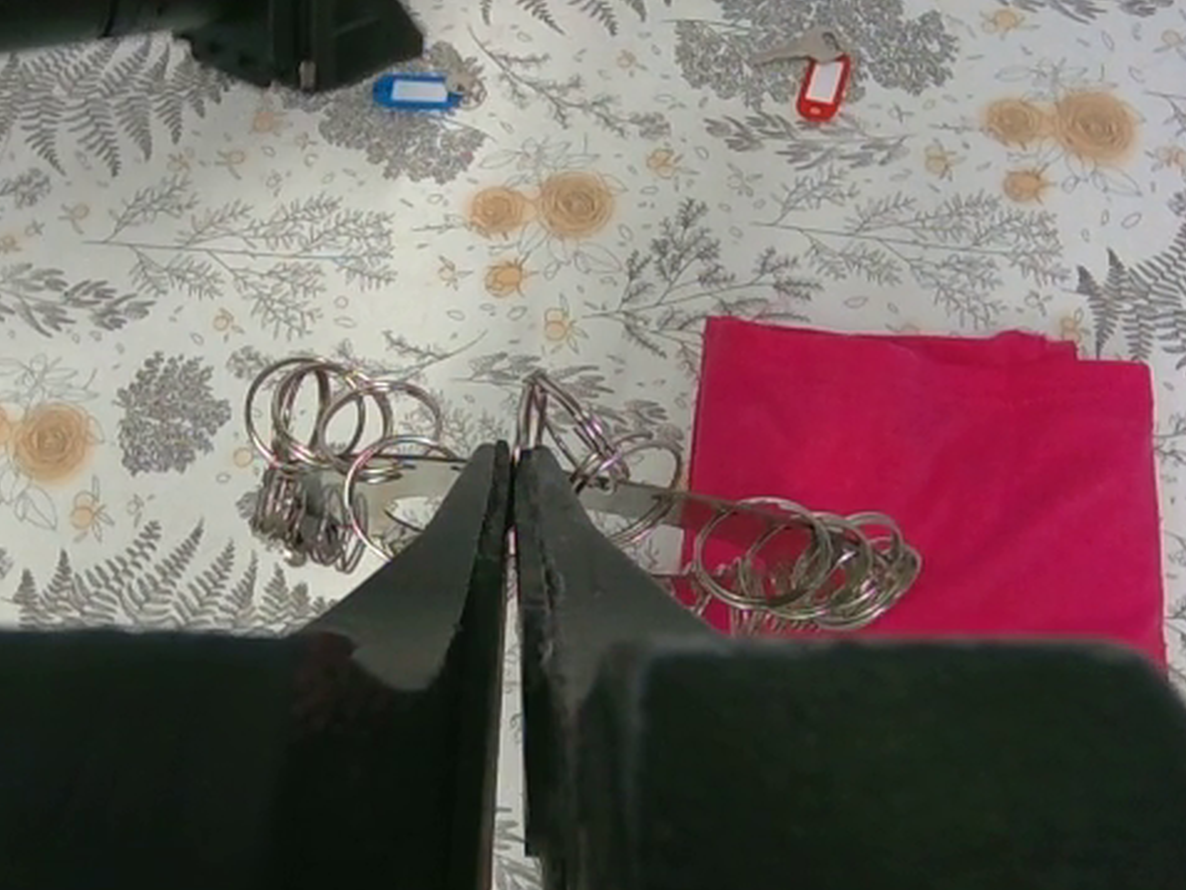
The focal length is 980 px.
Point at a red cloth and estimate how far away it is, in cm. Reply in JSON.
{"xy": [1005, 448], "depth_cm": 43.8}
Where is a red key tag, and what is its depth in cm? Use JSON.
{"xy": [824, 83], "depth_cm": 52.8}
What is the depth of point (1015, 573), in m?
0.416
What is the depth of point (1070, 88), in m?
0.525
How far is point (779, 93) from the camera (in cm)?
53.0
